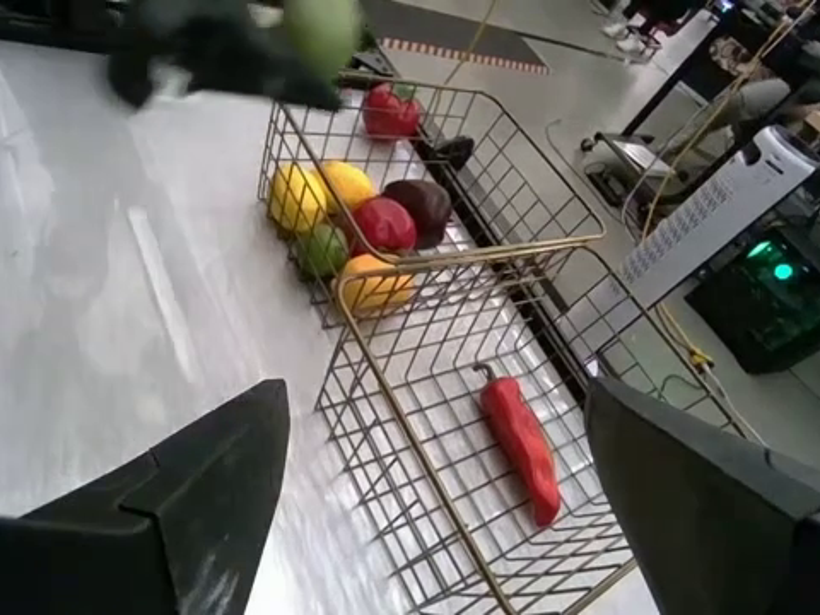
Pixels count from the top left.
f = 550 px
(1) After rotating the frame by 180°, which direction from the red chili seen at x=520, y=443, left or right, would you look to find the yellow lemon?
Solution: right
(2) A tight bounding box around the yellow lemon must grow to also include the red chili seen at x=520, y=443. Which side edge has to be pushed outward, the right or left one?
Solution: right
